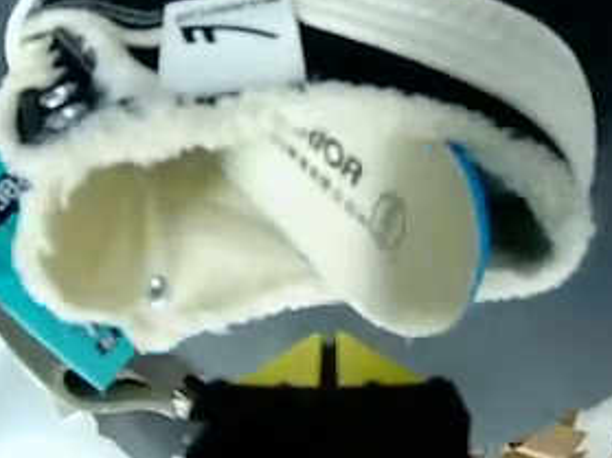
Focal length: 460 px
**distance camera the spot at pixel (150, 23)
In inches, please. Leave out the unit.**
4.8

**From the viewpoint of this shot, is the spot at pixel (18, 373) under 70 inches away? Yes or no?**
no

**What is the distance between the spot at pixel (152, 99) and the spot at pixel (380, 121), measured point to point in inches? Leave out the unit.**
2.0

